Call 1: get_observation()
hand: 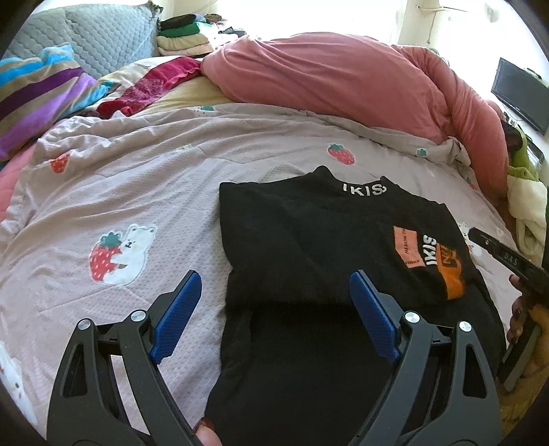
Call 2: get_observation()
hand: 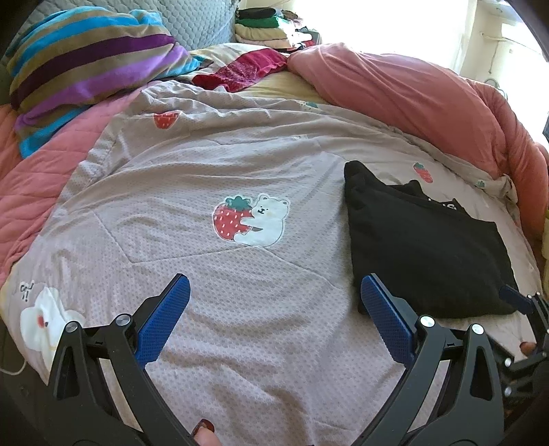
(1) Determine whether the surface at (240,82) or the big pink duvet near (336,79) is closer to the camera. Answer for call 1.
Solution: The big pink duvet near (336,79)
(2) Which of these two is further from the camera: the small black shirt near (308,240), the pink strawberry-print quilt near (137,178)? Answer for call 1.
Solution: The pink strawberry-print quilt
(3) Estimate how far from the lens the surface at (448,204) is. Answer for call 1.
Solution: About 35.4cm
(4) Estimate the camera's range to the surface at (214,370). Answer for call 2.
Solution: About 12.7cm
